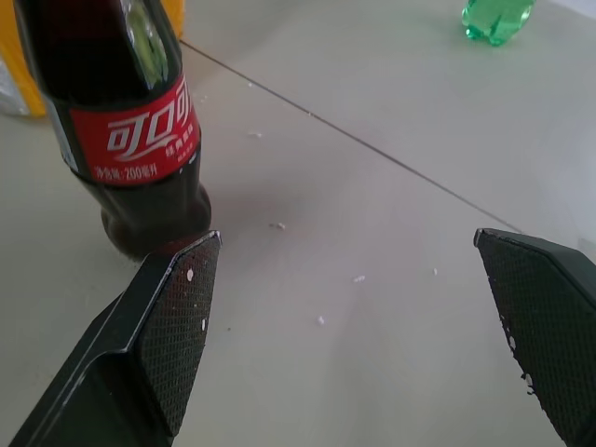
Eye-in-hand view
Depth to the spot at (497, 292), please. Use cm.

9.1 centimeters

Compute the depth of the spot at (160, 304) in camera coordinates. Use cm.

6.5 centimeters

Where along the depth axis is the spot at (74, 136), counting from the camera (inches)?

4.7 inches

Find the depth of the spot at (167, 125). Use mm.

125 millimeters

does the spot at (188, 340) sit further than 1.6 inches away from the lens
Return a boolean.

true

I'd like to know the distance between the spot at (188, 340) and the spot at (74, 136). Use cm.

8.5 centimeters

